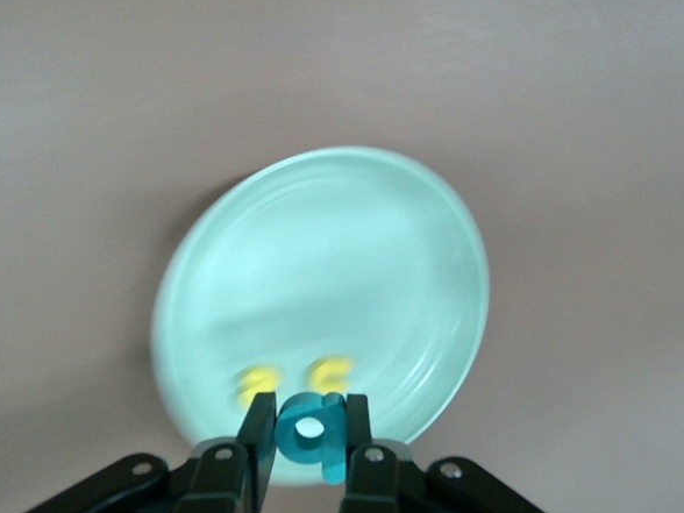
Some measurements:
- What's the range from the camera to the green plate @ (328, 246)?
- approximately 26.6cm
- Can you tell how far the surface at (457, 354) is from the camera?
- approximately 30.0cm
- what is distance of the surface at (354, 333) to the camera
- approximately 28.4cm
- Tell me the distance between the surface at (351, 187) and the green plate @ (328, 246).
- approximately 3.7cm
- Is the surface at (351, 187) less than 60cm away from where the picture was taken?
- yes
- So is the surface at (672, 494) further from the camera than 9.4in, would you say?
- yes
